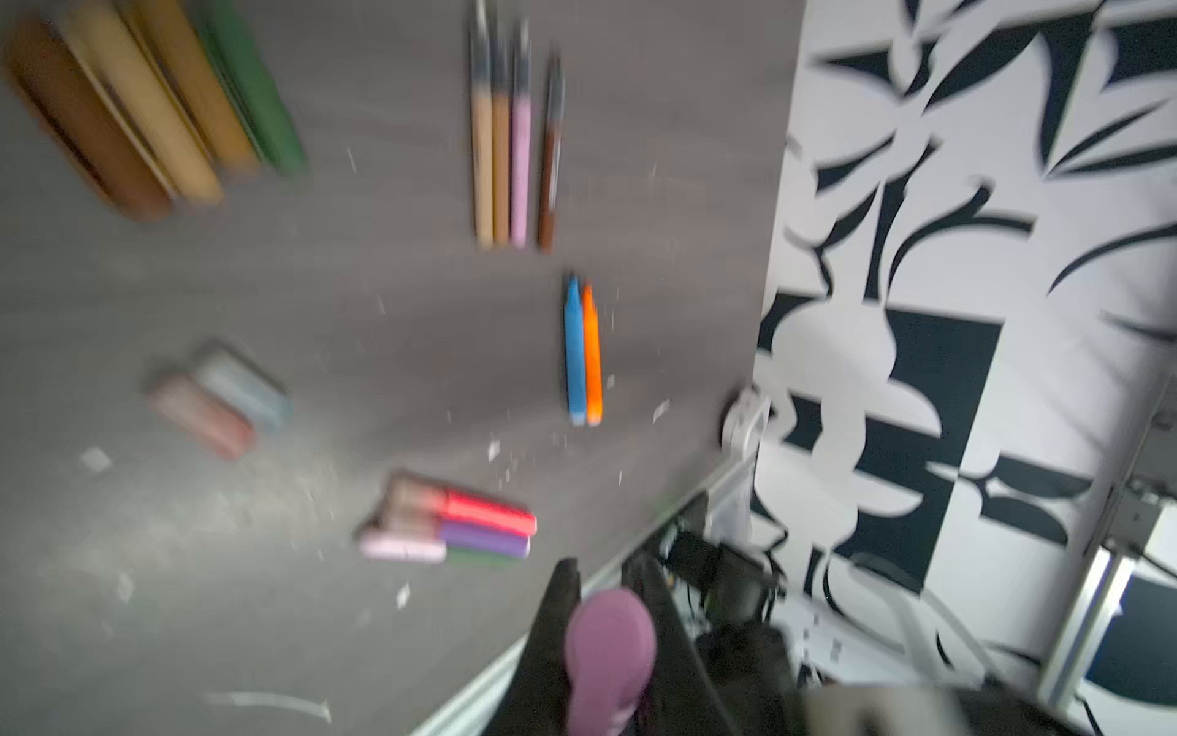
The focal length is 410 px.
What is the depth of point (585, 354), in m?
0.36
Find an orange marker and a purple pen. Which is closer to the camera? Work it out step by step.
Orange marker: at (586, 300), depth ≈ 34.9 cm
Purple pen: at (521, 105), depth ≈ 26.5 cm
Compare the depths: 26.5 < 34.9
Closer: purple pen
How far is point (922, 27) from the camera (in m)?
0.54
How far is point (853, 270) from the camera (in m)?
0.64
